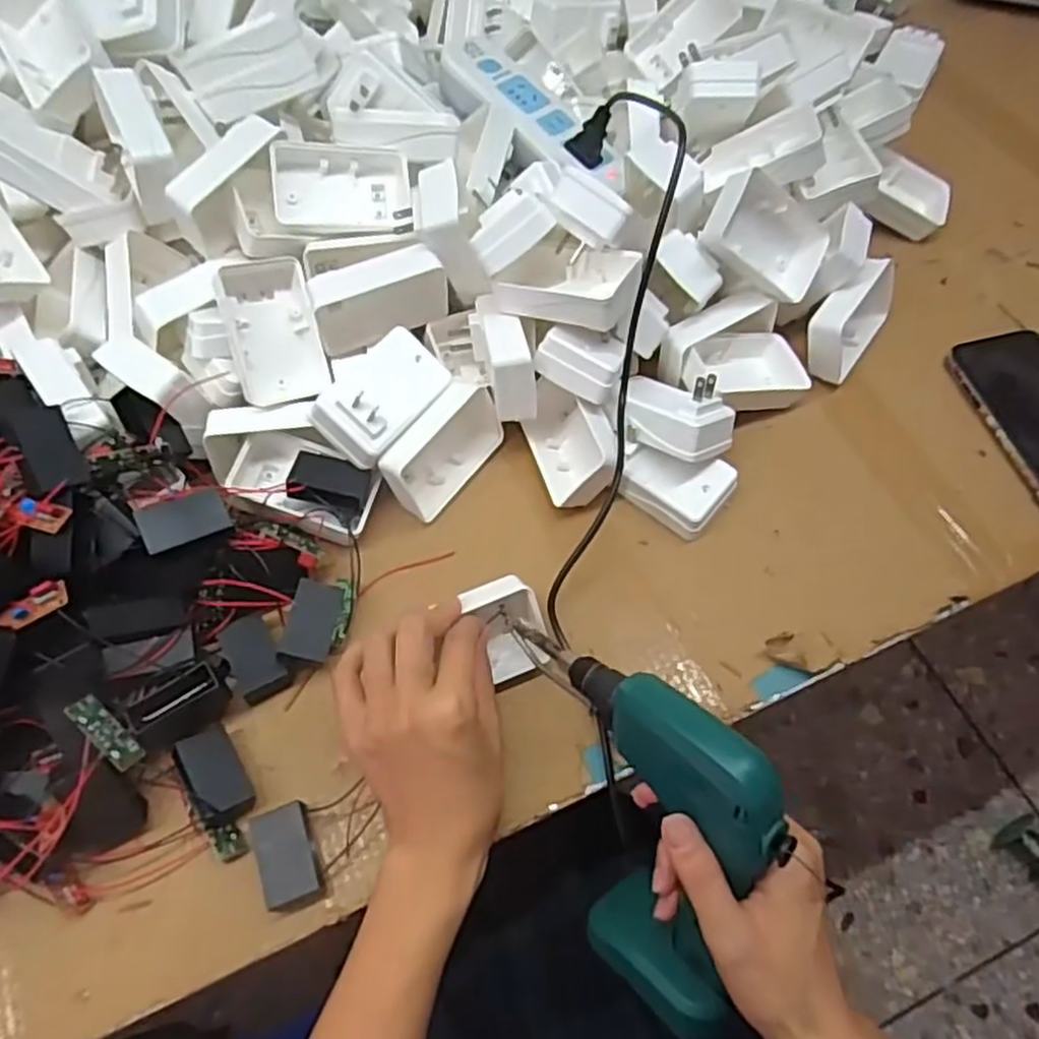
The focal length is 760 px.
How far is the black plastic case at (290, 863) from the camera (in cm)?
41.5
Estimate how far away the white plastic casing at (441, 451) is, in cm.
51.4
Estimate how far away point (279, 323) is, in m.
0.495
